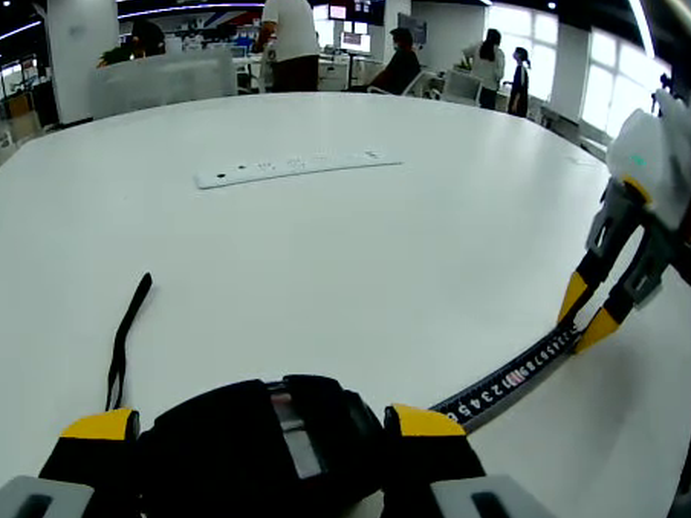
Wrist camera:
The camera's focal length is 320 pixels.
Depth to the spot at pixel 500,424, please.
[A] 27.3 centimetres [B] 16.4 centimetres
B
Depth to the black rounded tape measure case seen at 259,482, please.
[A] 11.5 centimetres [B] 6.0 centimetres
B
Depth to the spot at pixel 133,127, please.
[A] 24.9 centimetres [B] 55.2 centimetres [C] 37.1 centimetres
B
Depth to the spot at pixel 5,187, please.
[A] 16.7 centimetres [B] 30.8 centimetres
B
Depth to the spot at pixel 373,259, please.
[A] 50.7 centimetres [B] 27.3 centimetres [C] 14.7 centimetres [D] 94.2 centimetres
B
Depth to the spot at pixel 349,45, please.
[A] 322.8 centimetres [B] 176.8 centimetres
A
